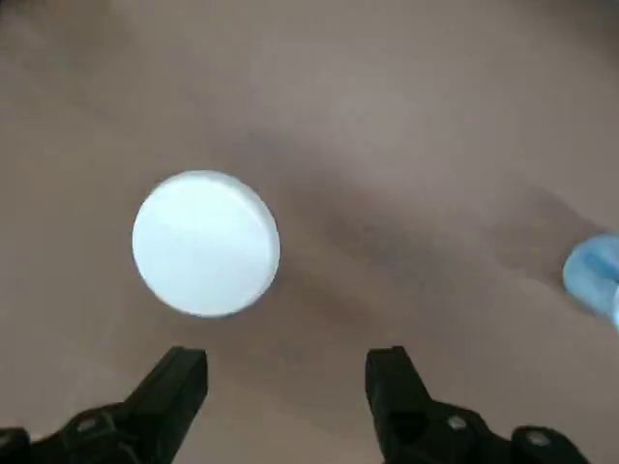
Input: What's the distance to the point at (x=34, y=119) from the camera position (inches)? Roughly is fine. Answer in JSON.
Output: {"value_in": 18}
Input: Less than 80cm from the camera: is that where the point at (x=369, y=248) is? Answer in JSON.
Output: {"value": true}
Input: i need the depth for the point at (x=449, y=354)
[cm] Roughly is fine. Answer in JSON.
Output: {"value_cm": 46}
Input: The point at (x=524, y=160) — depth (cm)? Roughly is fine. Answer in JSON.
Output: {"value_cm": 40}
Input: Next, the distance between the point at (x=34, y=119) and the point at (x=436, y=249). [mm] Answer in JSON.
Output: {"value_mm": 512}
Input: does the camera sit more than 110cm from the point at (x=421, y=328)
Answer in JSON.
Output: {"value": false}
